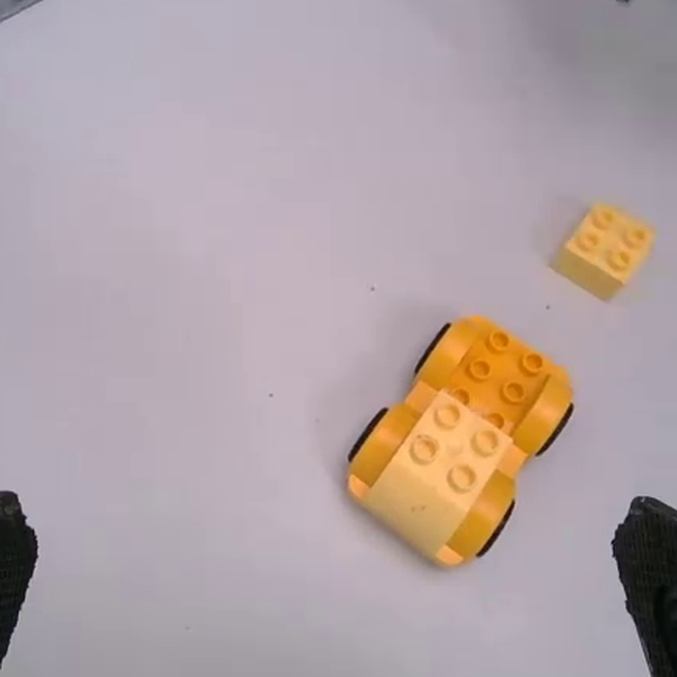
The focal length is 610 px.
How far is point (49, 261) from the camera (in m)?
0.294
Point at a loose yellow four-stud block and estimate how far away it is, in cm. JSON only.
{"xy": [598, 256], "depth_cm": 28.2}
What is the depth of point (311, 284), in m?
0.292
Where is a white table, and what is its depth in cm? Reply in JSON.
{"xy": [119, 319], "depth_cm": 28.1}
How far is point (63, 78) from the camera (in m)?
0.350
